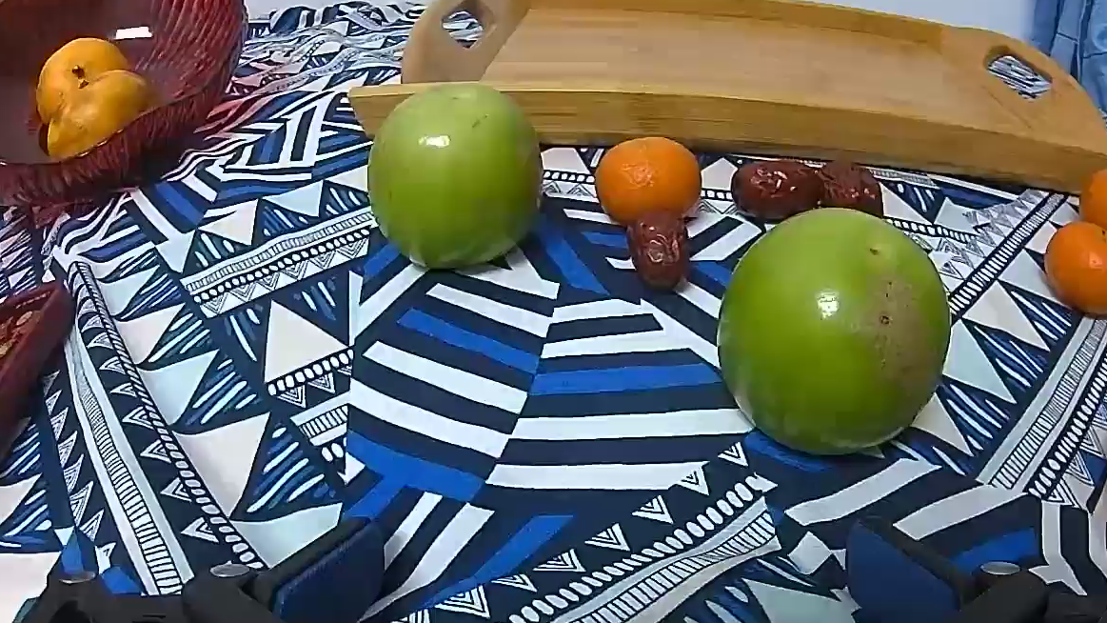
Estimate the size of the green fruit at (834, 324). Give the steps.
Real size ≈ 5.7 cm
Edges: (807, 450), (860, 211)
Size in pixels = √((860 − 807)² + (450 − 211)²) = 245 px
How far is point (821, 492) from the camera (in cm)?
16.5
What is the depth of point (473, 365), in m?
0.192
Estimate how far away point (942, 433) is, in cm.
17.8
